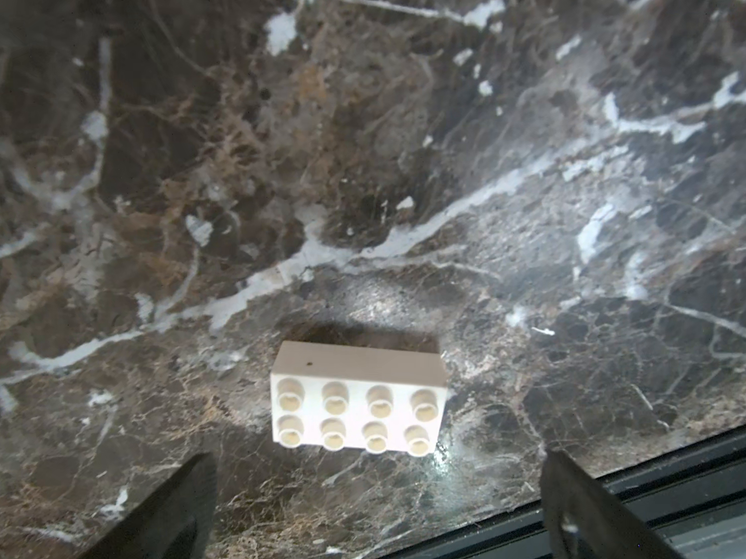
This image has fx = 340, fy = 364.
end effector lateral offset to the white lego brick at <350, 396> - Left by 0.010 m
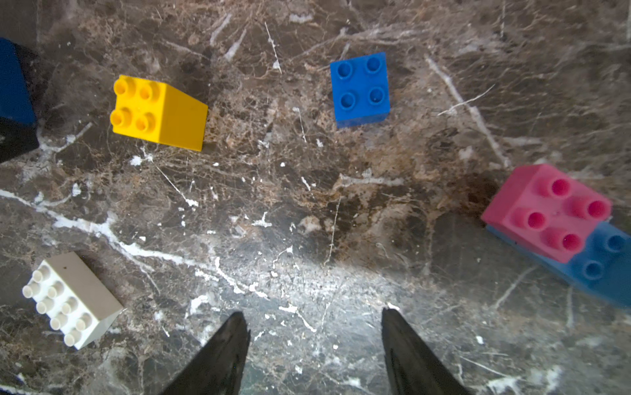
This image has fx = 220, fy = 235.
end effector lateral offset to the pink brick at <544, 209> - Right by 0.104 m
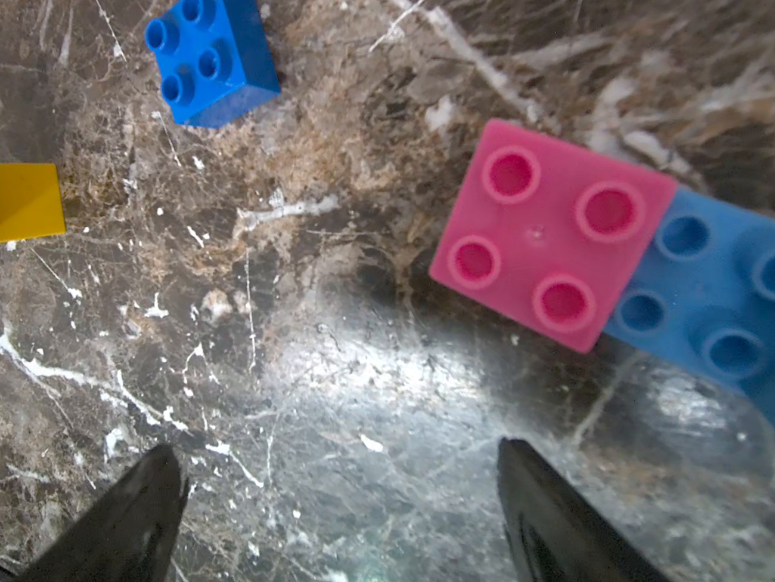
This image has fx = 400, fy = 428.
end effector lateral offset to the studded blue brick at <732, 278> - Right by 0.076 m
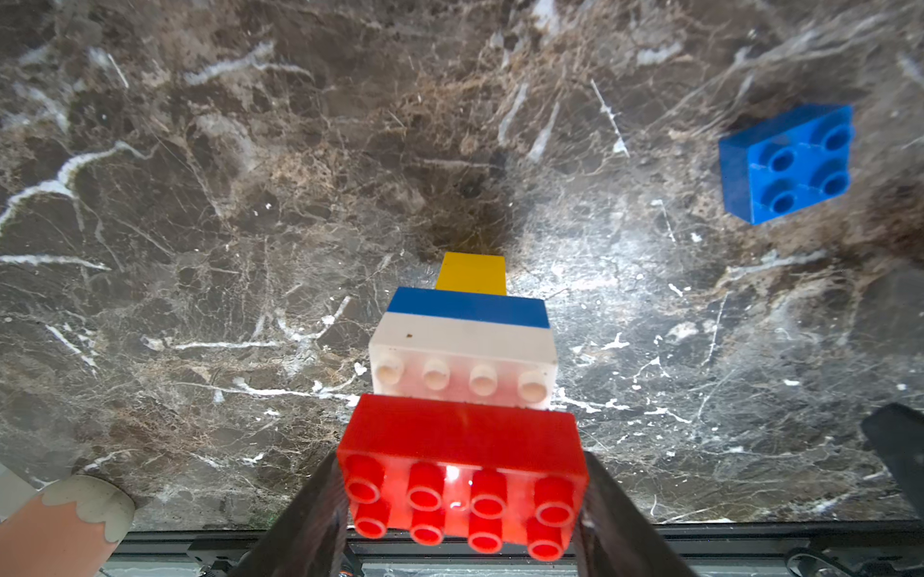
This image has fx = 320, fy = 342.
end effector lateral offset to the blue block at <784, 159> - Right by 0.121 m
